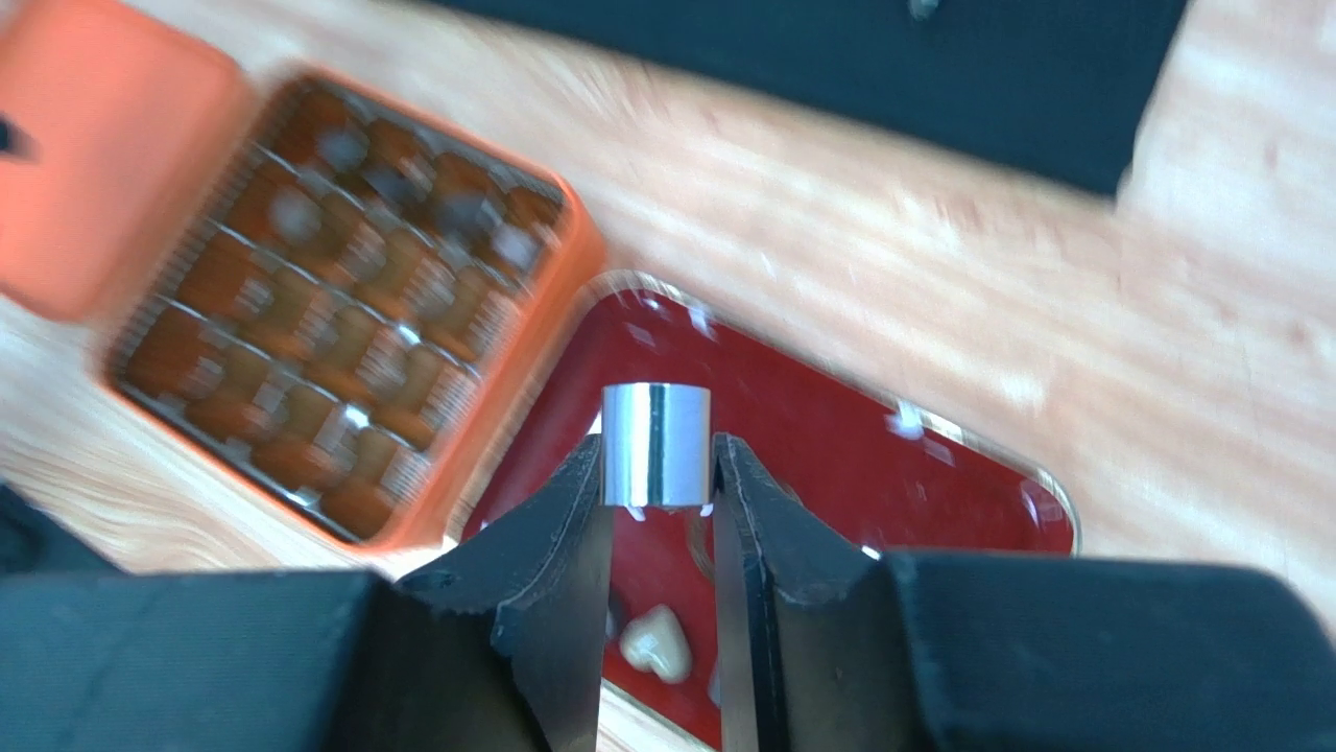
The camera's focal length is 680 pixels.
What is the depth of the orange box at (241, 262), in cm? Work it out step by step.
Actual size ≈ 18.3 cm
Endpoints: (157, 418), (342, 78)
Size in pixels = √((342 - 157)² + (418 - 78)²) = 387 px
Distance = focal length · actual size / size in pixels = 680 · 18.3 / 387 = 32.2 cm
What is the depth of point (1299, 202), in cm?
30.1
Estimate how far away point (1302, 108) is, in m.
0.309
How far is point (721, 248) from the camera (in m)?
0.337
